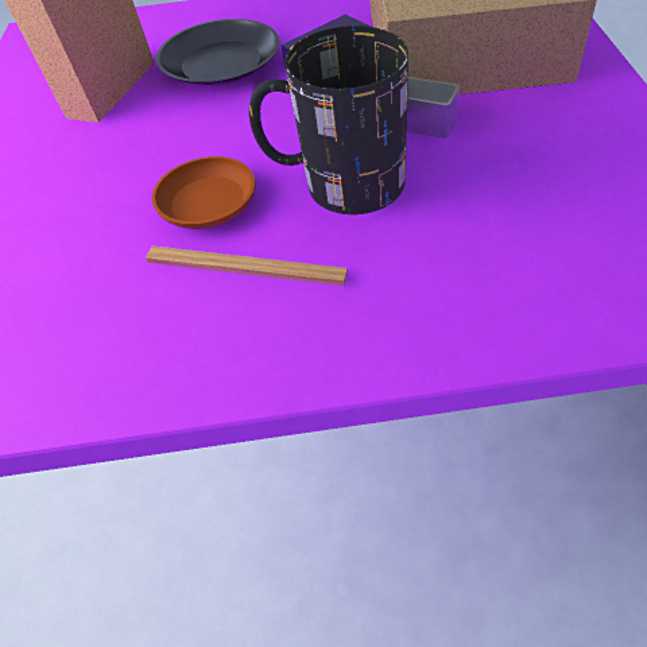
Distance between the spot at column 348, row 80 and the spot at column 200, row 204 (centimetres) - 17.8 centimeters
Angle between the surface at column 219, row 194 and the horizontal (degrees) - 0°
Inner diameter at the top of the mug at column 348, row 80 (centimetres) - 9.6 centimeters
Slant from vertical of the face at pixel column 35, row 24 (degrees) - 0°
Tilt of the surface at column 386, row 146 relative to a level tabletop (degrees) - 89°
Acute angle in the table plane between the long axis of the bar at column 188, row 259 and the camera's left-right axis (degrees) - 14°
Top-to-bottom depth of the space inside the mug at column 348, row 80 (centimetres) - 12.3 centimeters
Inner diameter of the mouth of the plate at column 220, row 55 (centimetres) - 14.0 centimeters
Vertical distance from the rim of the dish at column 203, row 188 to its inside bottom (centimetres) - 1.4 centimeters
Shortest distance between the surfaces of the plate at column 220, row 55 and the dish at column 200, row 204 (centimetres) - 13.6 centimeters
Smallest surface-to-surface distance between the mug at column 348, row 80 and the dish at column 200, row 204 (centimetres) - 2.4 centimeters
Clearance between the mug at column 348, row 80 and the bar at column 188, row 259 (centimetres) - 7.1 centimeters
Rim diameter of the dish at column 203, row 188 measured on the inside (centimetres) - 9.0 centimeters
